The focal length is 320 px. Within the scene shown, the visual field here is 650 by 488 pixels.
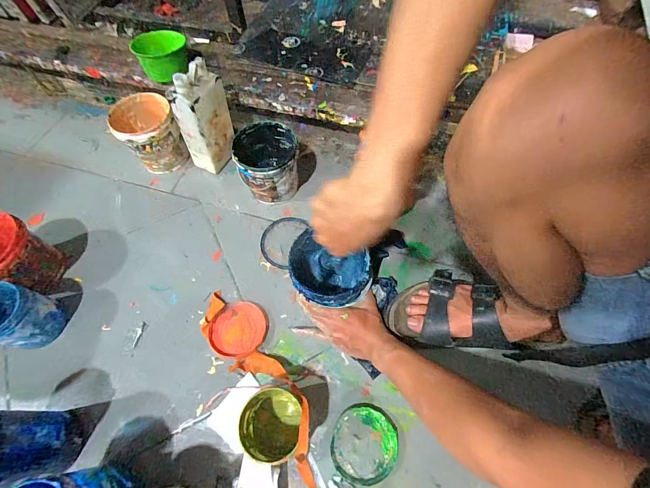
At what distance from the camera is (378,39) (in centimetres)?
75.7

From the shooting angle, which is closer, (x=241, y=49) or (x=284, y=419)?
(x=284, y=419)

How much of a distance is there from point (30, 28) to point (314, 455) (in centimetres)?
115.6

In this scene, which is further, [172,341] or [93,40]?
[93,40]

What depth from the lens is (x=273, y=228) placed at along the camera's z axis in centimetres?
66.4

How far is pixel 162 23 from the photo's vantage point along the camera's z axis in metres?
0.86

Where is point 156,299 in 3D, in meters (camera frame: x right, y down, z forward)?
(-0.315, 0.104, 0.598)

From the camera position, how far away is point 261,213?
2.241 ft

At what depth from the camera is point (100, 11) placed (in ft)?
2.74

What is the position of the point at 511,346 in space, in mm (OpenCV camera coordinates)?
(300, 164, 513)

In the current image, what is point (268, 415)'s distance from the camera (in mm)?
485

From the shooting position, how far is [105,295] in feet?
1.98

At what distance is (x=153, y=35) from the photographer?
2.228 feet

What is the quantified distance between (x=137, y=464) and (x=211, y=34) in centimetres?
93.4

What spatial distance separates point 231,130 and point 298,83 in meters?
0.18

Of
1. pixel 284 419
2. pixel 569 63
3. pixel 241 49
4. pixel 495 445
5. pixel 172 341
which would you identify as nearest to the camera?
pixel 569 63

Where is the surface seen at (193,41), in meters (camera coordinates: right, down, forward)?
(-0.337, -0.517, 0.816)

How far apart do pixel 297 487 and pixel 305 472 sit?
0.02 m

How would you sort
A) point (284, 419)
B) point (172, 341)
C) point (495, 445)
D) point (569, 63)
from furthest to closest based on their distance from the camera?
point (172, 341) → point (284, 419) → point (495, 445) → point (569, 63)

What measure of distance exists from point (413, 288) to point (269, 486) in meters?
0.38

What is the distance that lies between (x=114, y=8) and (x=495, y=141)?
3.538 ft

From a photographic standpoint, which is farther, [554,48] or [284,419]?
[284,419]

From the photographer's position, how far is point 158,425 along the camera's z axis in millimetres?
503
